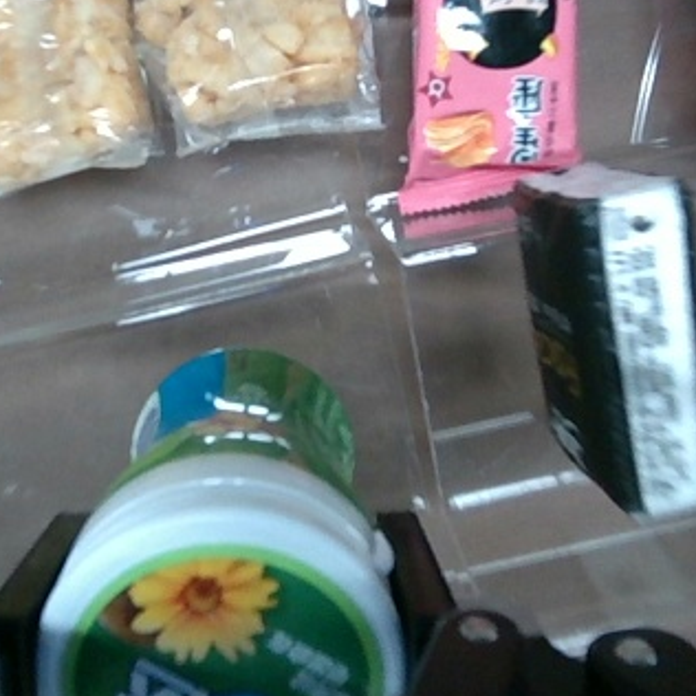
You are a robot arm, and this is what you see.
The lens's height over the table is 0.318 m.
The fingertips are 0.170 m off the table.
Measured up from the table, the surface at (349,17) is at 0.049 m.
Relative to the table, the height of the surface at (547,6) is 0.066 m.
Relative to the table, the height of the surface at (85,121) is 0.054 m.
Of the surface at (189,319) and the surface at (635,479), the surface at (635,479) is higher.
